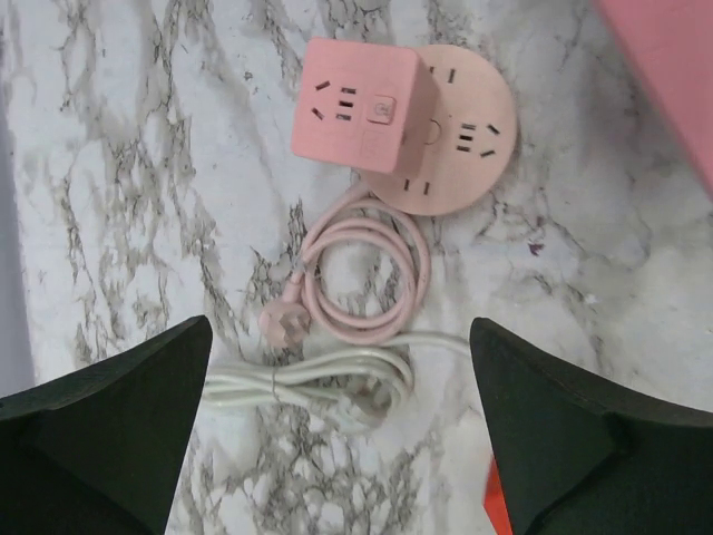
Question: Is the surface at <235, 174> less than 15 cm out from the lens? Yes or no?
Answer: no

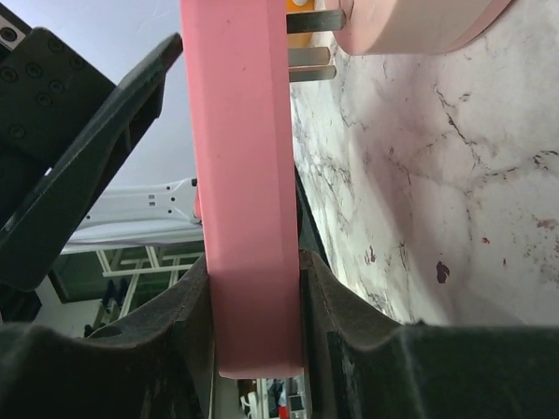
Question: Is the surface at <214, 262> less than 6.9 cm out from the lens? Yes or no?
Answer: no

